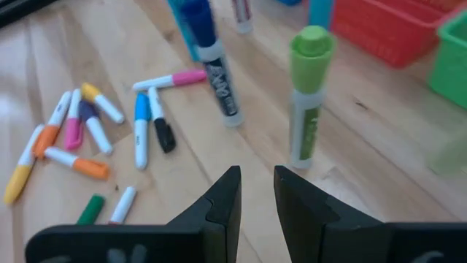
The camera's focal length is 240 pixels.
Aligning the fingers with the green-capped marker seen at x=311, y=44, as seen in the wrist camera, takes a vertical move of two inches up.
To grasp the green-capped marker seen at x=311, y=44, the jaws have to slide right.
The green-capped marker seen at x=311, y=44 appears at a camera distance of four inches.
